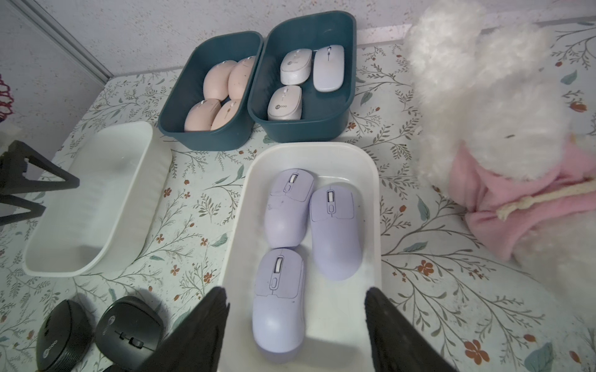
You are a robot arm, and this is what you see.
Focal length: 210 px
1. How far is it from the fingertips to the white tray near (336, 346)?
18.4 centimetres.
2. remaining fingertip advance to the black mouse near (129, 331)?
9.2 centimetres.
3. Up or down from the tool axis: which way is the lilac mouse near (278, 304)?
Down.
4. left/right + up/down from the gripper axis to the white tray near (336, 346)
Right 4.4 centimetres / down 16.5 centimetres.
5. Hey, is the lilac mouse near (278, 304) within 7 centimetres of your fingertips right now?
Nope.
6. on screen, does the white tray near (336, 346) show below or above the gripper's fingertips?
Below.
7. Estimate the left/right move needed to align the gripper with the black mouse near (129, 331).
Left 21.0 centimetres.
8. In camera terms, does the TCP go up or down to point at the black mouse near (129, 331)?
Down.
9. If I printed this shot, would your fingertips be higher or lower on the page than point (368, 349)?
Higher.
